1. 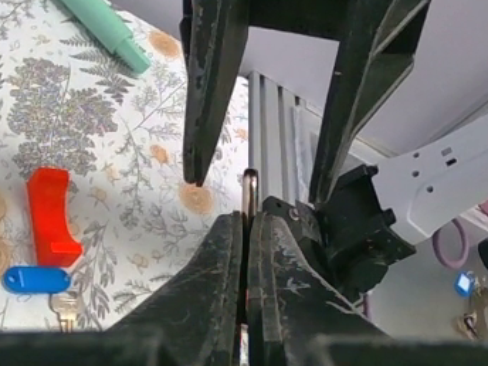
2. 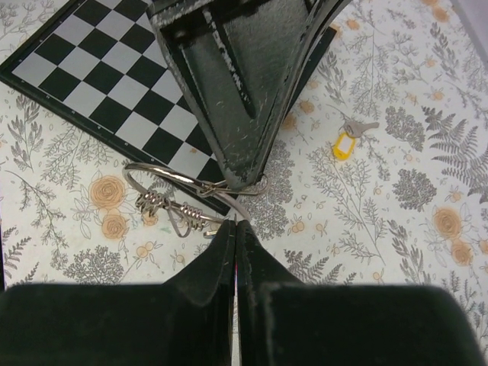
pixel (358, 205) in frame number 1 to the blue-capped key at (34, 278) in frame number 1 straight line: 0.262 m.
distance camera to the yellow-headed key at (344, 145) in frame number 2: 0.441 m.
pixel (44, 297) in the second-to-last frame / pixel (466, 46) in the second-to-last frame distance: 0.598 m.
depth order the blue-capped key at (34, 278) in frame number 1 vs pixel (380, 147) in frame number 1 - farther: Pixel (380, 147) in frame number 1.
